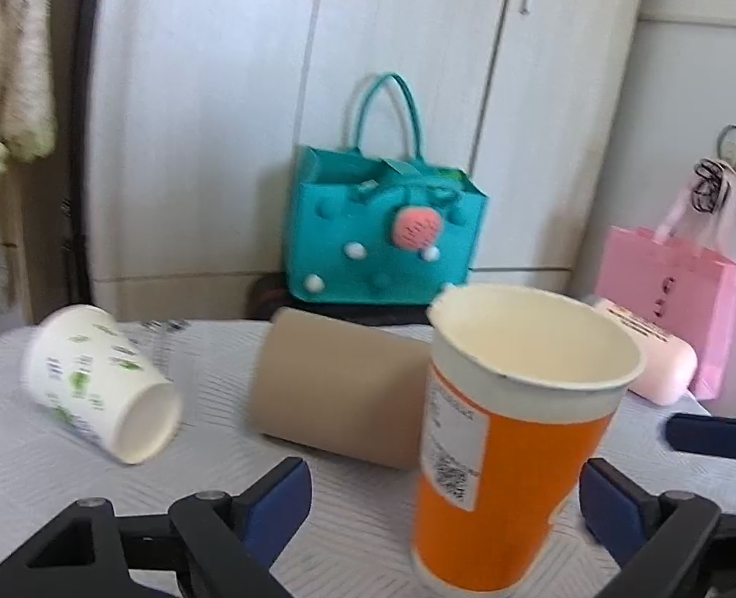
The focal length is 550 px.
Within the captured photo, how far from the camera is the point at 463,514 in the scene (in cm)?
20.3

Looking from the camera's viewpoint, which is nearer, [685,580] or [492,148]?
[685,580]

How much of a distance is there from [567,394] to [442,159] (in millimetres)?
902

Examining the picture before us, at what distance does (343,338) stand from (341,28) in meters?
0.720

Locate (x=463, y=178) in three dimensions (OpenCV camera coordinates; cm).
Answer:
(16.3, -21.1, 93.0)

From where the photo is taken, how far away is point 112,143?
2.607 ft

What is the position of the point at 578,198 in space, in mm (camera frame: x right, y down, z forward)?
(476, -237, 1179)

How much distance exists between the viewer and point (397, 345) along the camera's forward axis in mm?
306

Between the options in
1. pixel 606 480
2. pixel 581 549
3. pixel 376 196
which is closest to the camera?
pixel 606 480

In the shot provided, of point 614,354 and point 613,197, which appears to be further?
point 613,197

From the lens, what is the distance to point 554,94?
3.388 ft

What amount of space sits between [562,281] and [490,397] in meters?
1.184

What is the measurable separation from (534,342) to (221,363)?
9.53 inches

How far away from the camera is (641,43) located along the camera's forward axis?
1048mm

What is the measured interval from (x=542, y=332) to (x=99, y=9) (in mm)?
830

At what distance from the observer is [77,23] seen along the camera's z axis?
0.857 meters

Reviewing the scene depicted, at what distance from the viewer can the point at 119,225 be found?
85.6cm

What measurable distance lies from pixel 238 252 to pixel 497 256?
21.76 inches

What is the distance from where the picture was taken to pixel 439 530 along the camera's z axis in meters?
0.217

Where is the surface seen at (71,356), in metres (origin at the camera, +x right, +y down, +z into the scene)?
(-0.166, 0.028, 0.272)

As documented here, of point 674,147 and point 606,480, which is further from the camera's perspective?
point 674,147

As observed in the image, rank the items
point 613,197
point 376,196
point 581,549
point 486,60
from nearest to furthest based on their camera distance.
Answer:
point 581,549 < point 376,196 < point 486,60 < point 613,197

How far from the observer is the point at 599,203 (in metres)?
1.198
